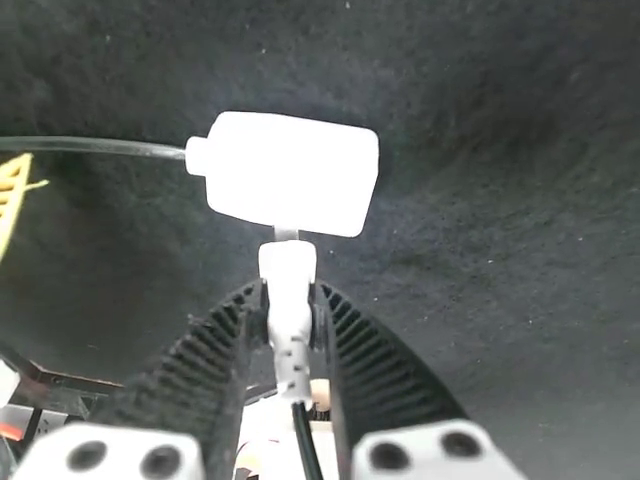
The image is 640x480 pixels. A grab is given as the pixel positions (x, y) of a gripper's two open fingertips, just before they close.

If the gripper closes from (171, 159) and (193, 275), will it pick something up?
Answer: No

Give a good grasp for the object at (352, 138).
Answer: [[277, 226], [285, 87]]

